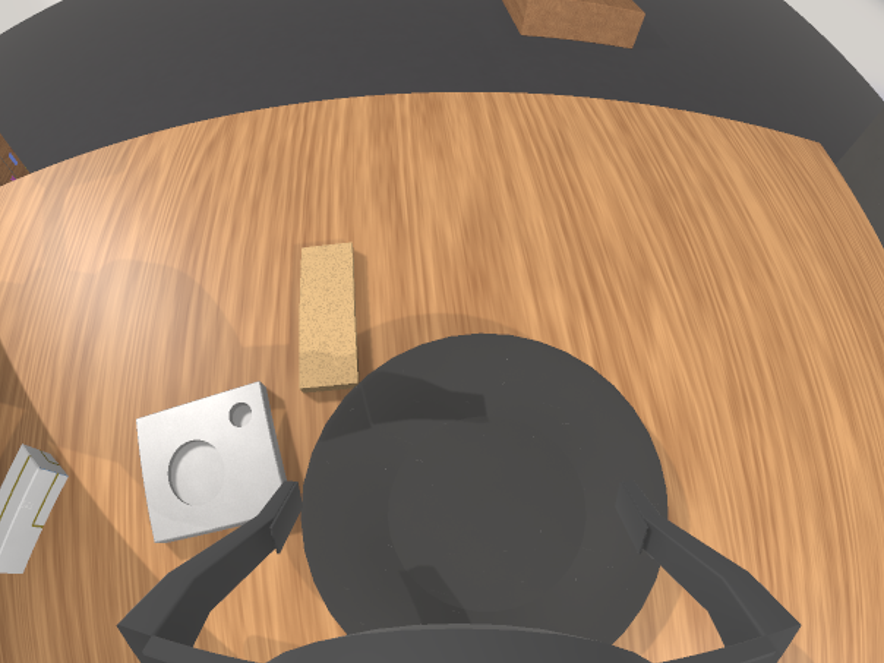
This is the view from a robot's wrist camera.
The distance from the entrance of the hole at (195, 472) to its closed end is 0.3 centimetres.
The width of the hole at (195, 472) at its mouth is 3.0 centimetres.
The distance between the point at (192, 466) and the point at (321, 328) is 9.0 centimetres.
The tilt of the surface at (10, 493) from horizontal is 0°.
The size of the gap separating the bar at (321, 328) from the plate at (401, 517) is 1.3 centimetres.
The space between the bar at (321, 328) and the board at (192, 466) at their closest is 1.7 centimetres.
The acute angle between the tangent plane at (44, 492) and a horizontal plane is 90°.
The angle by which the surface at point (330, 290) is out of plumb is 90°.
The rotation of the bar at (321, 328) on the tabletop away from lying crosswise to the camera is 83°.
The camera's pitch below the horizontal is 64°.
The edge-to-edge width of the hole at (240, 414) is 1.2 centimetres.
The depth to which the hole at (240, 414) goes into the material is 0.5 centimetres.
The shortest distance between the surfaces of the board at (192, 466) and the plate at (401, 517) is 1.2 centimetres.
